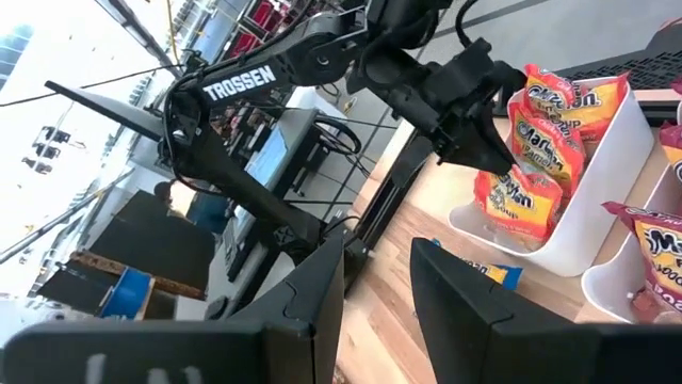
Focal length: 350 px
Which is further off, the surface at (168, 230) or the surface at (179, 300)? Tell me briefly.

That would be the surface at (168, 230).

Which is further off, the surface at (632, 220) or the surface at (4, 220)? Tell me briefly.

That would be the surface at (4, 220).

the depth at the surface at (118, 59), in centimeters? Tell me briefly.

The depth is 348 cm.

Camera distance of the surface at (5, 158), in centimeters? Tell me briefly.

335 cm from the camera.

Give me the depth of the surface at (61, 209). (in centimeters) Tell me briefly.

The surface at (61, 209) sits about 356 cm away.

